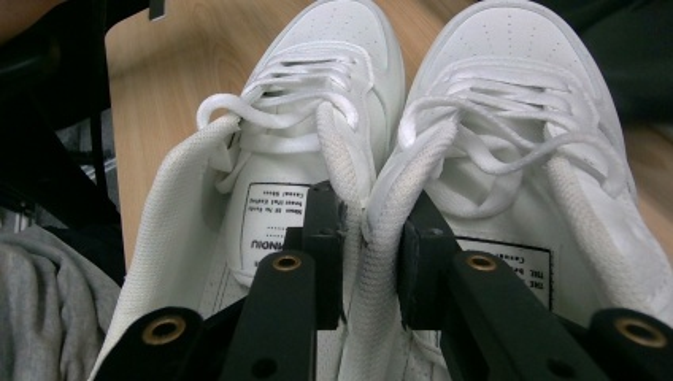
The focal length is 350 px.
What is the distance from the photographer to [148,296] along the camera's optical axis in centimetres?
9.8

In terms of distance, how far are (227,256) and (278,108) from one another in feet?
0.220

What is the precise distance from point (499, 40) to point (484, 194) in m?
0.073

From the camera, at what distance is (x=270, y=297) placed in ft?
0.201

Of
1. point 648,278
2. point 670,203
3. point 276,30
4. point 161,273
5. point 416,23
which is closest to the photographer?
point 648,278

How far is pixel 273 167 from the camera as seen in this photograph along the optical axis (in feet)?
0.489

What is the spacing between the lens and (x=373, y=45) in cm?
16.8

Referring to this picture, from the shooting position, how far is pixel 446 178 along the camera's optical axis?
0.135m

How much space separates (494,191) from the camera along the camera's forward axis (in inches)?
4.71

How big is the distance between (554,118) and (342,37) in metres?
0.105

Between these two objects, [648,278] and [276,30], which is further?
[276,30]

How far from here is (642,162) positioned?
0.210 metres

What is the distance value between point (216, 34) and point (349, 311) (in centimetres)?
37.5

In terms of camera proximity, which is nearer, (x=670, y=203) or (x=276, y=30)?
(x=670, y=203)

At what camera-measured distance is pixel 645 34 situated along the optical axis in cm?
21.0

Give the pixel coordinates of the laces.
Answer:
(507,135)

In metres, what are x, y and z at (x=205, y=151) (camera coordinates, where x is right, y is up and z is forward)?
(-0.043, 0.013, 0.115)

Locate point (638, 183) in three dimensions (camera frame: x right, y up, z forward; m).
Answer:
(0.182, 0.005, 0.205)
